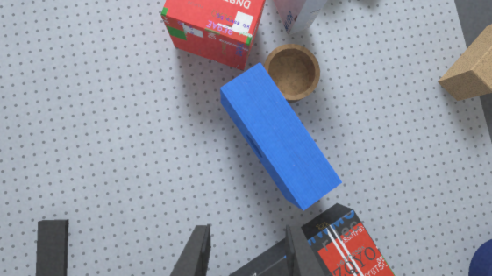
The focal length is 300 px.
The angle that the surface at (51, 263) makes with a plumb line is 90°.
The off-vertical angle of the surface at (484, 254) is 0°.
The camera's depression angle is 84°.
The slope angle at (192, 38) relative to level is 90°.
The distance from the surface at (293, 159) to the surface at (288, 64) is 4 inches.
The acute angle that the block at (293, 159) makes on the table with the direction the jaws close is 55°.
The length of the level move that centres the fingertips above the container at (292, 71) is 5 inches.
